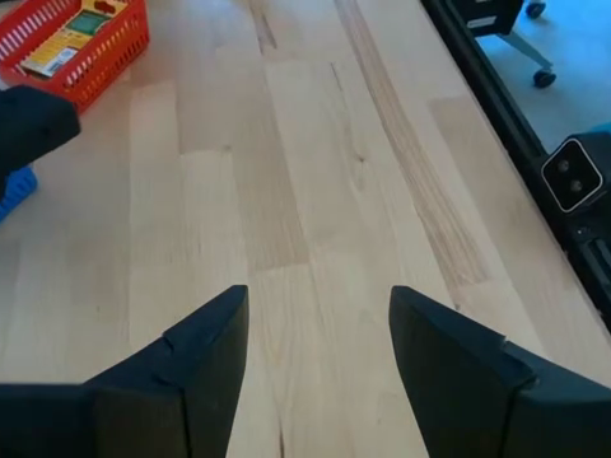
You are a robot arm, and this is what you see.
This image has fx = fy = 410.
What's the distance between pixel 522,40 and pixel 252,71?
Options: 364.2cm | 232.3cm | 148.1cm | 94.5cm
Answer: 148.1cm
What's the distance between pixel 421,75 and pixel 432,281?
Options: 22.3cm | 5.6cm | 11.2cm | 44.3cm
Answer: 22.3cm
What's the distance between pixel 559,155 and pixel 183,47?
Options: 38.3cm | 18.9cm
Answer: 38.3cm
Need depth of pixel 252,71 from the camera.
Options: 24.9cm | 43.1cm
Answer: 43.1cm
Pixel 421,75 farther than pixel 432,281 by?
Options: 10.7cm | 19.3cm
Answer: 10.7cm
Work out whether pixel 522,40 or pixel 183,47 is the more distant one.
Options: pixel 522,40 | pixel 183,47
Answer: pixel 522,40
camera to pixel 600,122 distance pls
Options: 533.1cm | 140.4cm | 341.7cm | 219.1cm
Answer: 140.4cm
